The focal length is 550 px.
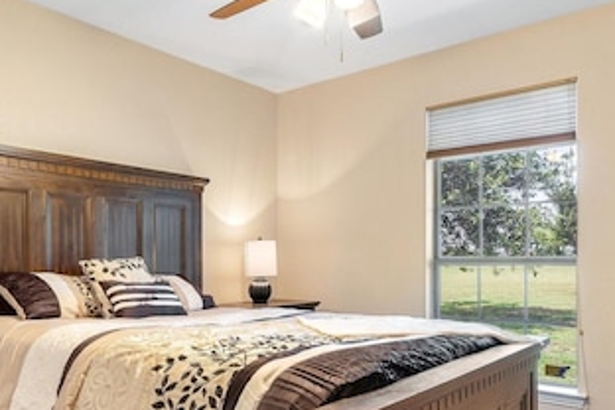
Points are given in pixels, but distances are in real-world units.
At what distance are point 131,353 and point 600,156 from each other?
291cm

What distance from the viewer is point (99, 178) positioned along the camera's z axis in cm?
330

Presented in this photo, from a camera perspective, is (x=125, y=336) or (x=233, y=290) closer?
(x=125, y=336)

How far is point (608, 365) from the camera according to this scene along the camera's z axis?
328 centimetres

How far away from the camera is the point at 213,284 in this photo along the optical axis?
4.18 m

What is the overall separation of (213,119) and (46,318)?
7.37 feet

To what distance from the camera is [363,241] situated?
4.30 m

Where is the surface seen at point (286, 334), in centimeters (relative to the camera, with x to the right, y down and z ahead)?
(-9, 50, 207)

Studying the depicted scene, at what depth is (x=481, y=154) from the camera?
391cm

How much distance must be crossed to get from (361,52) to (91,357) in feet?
9.80

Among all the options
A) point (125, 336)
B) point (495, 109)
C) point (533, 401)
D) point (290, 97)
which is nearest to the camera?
point (125, 336)

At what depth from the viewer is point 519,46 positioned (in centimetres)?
374

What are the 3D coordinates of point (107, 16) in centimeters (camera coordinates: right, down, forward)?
(-124, -114, 338)

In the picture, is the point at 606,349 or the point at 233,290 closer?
the point at 606,349

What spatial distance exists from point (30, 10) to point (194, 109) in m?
1.32

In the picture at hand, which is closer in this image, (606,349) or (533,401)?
(533,401)

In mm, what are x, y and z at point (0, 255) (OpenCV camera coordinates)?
(-1647, 272, 2775)

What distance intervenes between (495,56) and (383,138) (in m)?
0.92

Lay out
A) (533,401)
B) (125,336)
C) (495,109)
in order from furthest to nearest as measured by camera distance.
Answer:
(495,109) → (533,401) → (125,336)

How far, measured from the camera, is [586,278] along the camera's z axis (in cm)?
339

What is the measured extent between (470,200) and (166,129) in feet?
7.22

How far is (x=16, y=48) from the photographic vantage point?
3062 millimetres

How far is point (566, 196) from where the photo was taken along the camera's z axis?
361 centimetres
